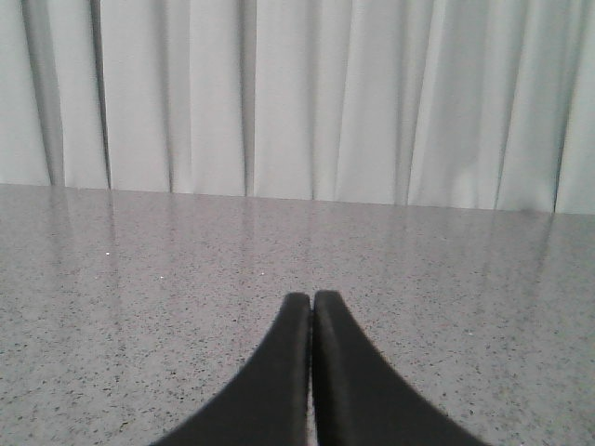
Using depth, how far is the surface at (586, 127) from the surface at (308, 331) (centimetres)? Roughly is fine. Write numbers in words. seventy-nine centimetres
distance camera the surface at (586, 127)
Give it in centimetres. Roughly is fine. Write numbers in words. seventy-two centimetres
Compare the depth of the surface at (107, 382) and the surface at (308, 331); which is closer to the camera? the surface at (308, 331)
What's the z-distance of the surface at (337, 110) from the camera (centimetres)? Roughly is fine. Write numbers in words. seventy-five centimetres
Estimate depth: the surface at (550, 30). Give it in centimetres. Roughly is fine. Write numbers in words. sixty-eight centimetres
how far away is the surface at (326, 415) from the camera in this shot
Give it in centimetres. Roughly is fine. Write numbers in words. seven centimetres
